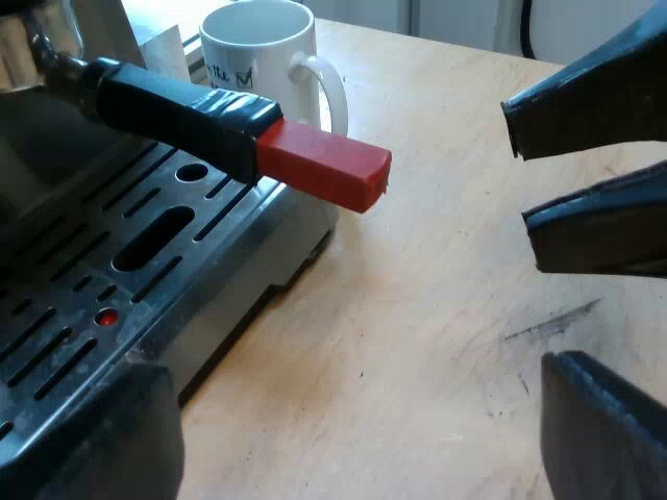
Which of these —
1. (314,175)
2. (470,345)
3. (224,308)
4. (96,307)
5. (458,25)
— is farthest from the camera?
(458,25)

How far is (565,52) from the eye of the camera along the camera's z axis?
4.238 ft

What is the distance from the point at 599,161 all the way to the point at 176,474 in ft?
1.424

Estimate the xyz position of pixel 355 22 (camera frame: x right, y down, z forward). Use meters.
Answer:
(0.029, -0.512, 1.335)

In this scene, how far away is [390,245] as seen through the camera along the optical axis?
1.356 ft

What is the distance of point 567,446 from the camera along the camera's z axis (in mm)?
107

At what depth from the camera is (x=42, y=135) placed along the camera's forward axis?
349mm

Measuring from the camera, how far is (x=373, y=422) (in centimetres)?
31.8

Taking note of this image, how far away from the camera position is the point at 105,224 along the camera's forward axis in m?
0.348

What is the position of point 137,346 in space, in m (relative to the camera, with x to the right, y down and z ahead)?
(-0.093, 0.036, 0.287)

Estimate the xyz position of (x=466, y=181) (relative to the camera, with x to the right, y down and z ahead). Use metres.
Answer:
(0.090, -0.061, 0.460)

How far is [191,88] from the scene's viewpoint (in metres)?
0.245

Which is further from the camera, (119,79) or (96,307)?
(96,307)

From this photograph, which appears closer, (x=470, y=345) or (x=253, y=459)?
(x=253, y=459)

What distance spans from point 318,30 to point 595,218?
0.538 m

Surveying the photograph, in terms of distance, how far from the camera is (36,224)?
34.8 centimetres

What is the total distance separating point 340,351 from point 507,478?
108 millimetres

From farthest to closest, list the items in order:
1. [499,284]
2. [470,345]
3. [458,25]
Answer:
[458,25] → [499,284] → [470,345]

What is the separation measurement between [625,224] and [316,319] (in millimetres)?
222

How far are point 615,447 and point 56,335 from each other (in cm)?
26.2

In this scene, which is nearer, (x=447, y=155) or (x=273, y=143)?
(x=273, y=143)

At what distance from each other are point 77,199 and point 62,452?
308mm

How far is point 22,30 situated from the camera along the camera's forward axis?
0.246 m
